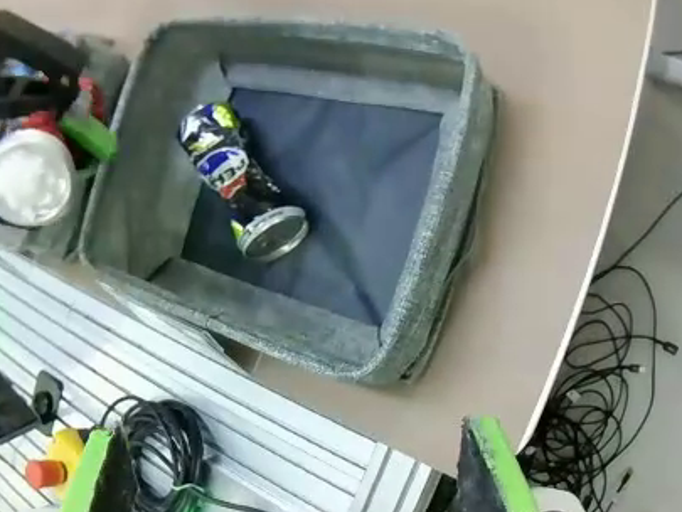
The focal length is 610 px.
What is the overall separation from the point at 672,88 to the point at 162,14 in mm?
1053

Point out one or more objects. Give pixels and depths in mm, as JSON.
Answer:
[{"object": "red can", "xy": [31, 177], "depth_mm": 282}]

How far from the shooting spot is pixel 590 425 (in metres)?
1.106

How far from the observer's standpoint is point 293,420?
614 mm

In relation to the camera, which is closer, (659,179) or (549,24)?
(549,24)

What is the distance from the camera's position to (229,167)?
0.454 metres

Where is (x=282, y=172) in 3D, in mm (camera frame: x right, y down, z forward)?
(-47, -68, 491)

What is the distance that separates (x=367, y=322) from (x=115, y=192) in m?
0.236

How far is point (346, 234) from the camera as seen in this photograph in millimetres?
456

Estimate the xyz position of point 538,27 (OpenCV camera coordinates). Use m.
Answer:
(0.152, -0.172, 0.428)

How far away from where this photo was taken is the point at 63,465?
659mm

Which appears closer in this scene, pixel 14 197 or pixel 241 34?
pixel 14 197

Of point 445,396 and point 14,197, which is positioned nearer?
point 14,197

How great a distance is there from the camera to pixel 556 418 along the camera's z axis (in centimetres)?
112.3

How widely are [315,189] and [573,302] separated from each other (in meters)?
0.211

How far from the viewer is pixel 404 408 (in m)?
0.419

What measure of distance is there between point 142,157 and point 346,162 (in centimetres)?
17.8

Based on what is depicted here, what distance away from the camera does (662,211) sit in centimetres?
112.2
